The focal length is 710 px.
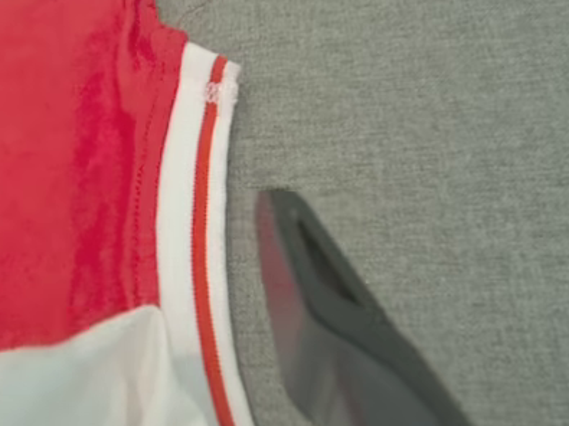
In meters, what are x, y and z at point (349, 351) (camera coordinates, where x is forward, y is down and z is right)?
(0.086, 0.016, 0.007)

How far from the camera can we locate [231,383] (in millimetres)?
169

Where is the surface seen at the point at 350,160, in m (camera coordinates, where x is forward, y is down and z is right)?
(0.194, -0.014, 0.016)

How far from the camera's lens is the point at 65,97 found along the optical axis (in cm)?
20.2

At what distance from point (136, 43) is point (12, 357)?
98mm

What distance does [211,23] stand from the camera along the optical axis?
216 millimetres

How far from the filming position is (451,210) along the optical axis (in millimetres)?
189

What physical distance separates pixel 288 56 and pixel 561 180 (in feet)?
0.24

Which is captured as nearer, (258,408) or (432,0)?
(258,408)

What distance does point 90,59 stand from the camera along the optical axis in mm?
205

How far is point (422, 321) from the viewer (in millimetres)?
177

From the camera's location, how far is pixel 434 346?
17.5cm

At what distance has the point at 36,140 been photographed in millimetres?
196

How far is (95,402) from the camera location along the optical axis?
0.16 metres

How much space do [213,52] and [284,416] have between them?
104mm

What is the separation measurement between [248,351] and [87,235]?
0.05m

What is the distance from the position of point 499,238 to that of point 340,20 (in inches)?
2.95

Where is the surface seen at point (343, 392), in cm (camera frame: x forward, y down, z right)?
(8.5, 2.0, 0.6)

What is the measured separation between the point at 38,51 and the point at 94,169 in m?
0.05

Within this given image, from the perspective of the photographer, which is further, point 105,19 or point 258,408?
point 105,19
